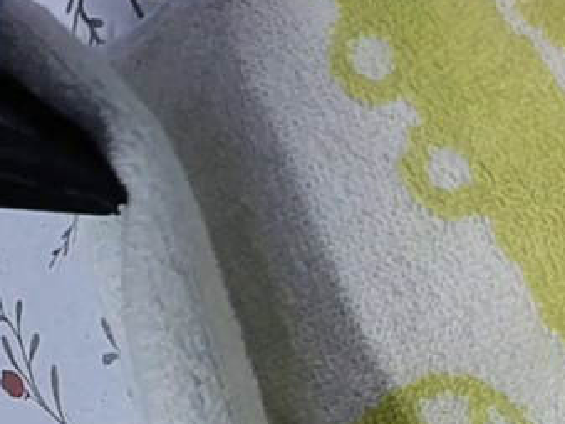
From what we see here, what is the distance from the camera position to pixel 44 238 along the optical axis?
0.435ft

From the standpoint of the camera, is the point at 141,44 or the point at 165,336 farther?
the point at 141,44

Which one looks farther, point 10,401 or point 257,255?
point 10,401

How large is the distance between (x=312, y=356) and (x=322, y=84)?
1.73 inches

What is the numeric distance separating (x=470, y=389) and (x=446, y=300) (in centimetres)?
1.3

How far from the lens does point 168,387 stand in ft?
0.26

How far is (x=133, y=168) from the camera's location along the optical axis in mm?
84

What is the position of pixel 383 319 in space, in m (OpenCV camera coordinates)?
(0.015, 0.016, 0.084)

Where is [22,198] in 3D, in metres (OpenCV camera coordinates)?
(-0.036, -0.002, 0.074)

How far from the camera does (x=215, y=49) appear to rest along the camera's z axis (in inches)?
4.06

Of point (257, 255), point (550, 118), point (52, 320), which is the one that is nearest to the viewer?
point (550, 118)

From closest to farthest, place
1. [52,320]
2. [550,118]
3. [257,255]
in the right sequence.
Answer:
1. [550,118]
2. [257,255]
3. [52,320]

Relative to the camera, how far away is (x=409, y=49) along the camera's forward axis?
85mm

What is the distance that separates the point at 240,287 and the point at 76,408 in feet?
0.20

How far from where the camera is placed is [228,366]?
80 millimetres

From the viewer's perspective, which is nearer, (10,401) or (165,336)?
(165,336)

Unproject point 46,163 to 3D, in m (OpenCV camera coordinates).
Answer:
(-0.033, -0.007, 0.074)

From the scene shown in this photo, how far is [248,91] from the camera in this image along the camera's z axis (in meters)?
0.10

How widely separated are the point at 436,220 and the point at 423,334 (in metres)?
0.02

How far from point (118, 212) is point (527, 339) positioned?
63mm

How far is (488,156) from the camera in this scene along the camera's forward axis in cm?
7.9

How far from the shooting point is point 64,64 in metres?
0.09
